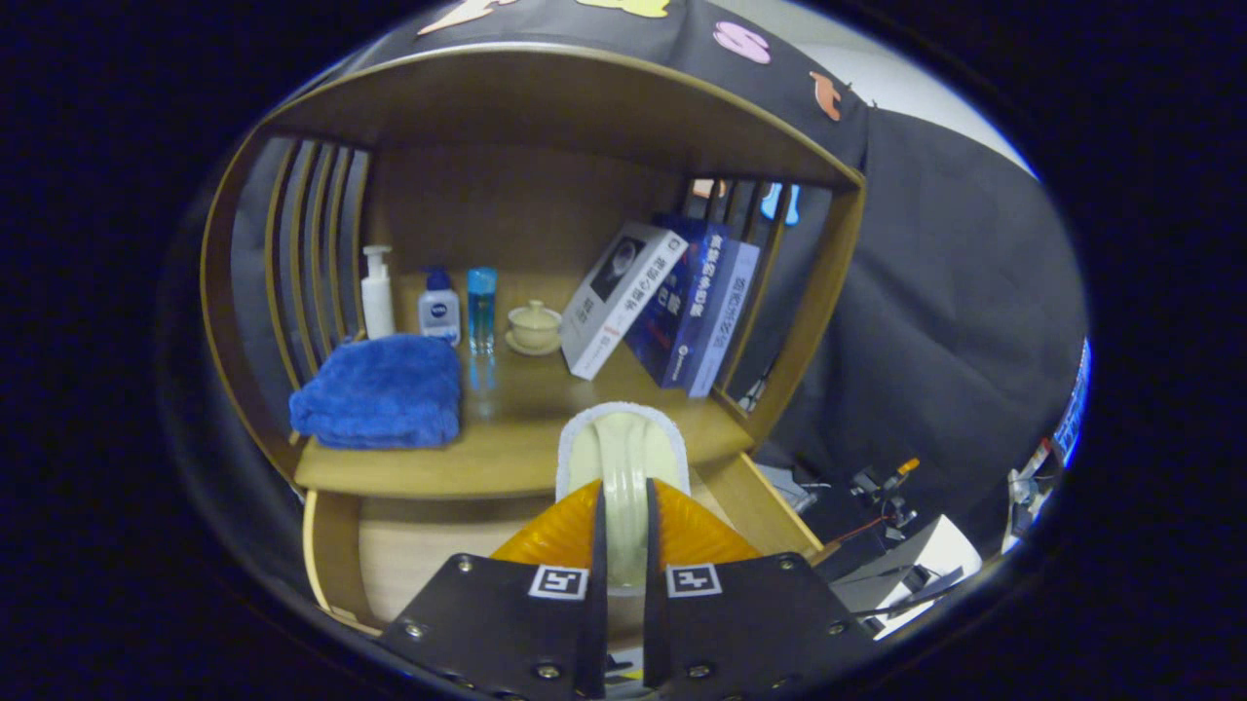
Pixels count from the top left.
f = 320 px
[request] From this photo, how wide is the small teacup (metres)?
[reply] Around 0.067 m across.
[request] I want to know how far the wooden countertop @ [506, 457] is from the camera. Measure in metres.
[reply] Looks like 0.275 m.
[request] What's the camera depth reading for the plush blue towel (metres)?
[reply] It's 0.224 m away.
[request] What's the distance from my viewpoint to the small teacup (metres)?
[reply] Close to 0.416 m.
